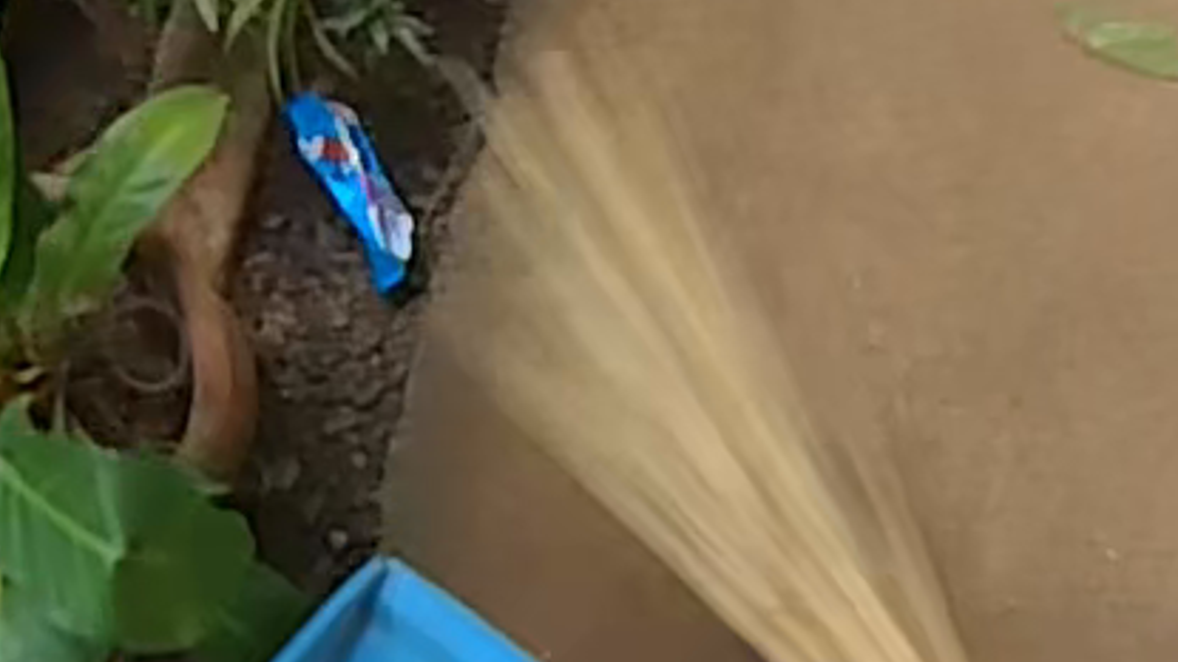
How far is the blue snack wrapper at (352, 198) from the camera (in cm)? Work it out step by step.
Endpoints: (301, 92), (411, 282)
Physical span ≈ 18.5 cm
Span in pixels = √((411 - 301)² + (282 - 92)²) = 220 px
Focal length ≈ 1690 px
Depth = focal length · physical span / span in pixels = 1690 · 18.5 / 220 = 142.1 cm
